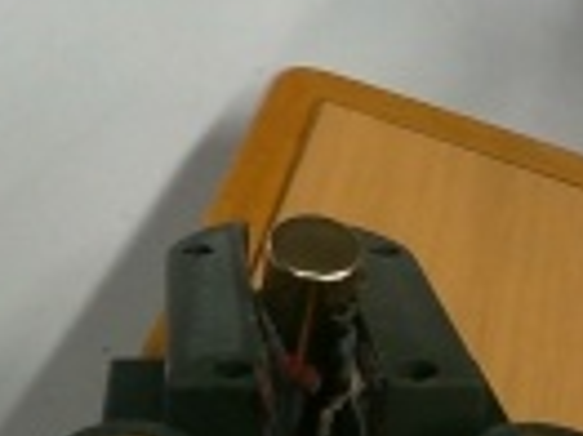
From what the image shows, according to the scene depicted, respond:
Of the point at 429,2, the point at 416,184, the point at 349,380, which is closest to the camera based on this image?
the point at 349,380

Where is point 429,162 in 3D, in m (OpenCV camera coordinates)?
(0.022, -0.009, 0.158)

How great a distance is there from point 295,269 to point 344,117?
77 millimetres

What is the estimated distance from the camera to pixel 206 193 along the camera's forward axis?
6.77 inches

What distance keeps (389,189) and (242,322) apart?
0.068 m

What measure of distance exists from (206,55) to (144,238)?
43mm

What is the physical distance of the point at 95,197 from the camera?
16.6cm

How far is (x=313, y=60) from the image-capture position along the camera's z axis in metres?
0.194

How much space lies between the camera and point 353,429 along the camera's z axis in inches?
3.17

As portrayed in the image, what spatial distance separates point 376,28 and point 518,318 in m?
0.084

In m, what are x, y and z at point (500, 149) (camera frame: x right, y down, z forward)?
(0.034, -0.011, 0.164)

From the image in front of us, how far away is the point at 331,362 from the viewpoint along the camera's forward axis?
0.291ft

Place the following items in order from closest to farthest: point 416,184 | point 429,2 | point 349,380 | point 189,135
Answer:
1. point 349,380
2. point 416,184
3. point 189,135
4. point 429,2

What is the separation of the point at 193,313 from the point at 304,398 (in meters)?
0.014

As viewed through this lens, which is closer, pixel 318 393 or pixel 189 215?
pixel 318 393

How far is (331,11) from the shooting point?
202 millimetres

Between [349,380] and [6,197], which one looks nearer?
[349,380]

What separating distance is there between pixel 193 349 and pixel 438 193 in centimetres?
8.0

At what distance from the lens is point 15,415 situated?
0.143 metres

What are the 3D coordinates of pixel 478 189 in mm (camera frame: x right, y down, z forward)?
(29, -4, 155)

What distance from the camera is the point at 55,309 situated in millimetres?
153

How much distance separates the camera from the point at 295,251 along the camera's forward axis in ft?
0.296

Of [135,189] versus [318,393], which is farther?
[135,189]
